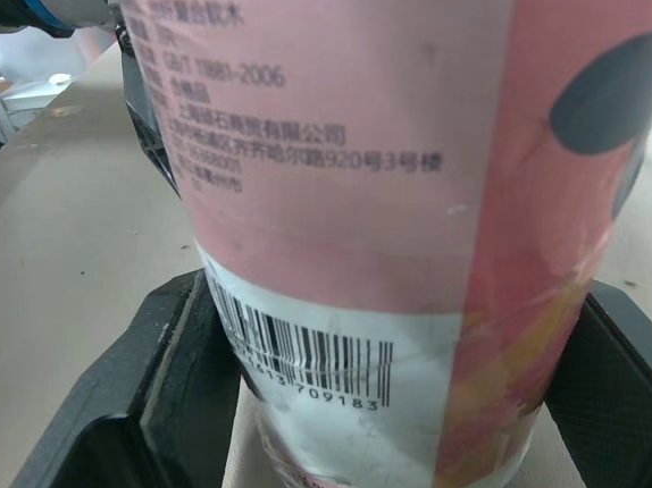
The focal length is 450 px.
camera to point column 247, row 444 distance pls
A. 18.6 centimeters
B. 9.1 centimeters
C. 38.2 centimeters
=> B
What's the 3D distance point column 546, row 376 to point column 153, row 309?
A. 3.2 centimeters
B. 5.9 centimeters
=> B
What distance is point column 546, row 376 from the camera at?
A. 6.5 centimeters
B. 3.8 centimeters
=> A
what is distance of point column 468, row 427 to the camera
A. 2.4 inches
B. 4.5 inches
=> A
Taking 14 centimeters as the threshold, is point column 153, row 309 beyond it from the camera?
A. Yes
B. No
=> B
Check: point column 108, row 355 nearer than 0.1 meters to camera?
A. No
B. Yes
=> B
